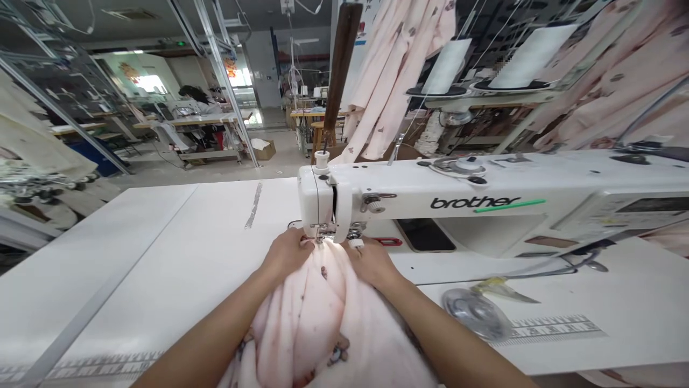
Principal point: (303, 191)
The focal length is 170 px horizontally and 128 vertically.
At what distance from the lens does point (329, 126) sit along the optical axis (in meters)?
0.152

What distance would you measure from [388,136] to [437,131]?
6.485 feet

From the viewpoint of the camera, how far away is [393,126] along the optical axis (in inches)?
30.86

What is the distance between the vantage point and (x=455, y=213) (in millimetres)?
190

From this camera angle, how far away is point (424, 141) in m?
2.218

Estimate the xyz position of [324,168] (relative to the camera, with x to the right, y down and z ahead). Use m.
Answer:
(0.024, -0.035, 0.191)

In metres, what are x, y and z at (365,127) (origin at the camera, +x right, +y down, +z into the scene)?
(0.291, -0.405, 0.791)

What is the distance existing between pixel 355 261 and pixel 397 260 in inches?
4.25

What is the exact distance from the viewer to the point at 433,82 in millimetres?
346

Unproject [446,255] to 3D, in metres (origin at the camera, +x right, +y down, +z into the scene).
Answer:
(0.255, 0.152, 0.300)

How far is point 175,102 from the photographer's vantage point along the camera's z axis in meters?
1.815

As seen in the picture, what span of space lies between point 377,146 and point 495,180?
738 millimetres

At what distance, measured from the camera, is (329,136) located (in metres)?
0.155

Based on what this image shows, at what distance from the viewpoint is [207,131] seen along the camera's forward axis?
2.839 meters

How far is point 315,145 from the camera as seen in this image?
1894mm

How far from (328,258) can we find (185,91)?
9.271 feet
